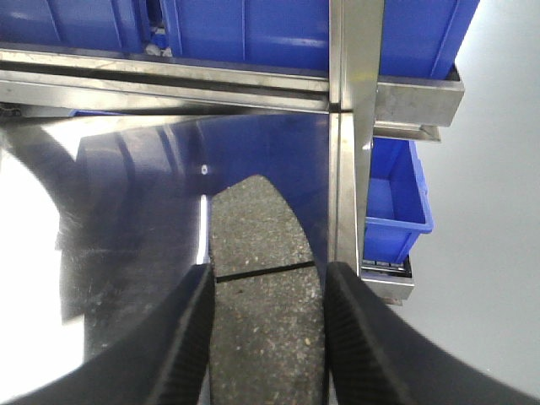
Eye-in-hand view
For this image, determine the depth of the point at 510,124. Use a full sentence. Seen from the camera, the point at 510,124 lies at a depth of 1.712 m.
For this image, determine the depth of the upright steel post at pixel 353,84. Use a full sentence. Seen from the camera, the upright steel post at pixel 353,84 lies at a depth of 0.554 m.
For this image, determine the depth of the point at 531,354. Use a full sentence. Seen from the camera, the point at 531,354 lies at a depth of 1.127 m.
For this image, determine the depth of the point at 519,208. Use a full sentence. Seen from the camera, the point at 519,208 lies at a depth of 1.435 m.
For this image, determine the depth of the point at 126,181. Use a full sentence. Seen from the camera, the point at 126,181 lies at a depth of 0.532 m.
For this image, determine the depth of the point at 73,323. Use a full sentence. Seen from the camera, the point at 73,323 lies at a depth of 0.396 m.
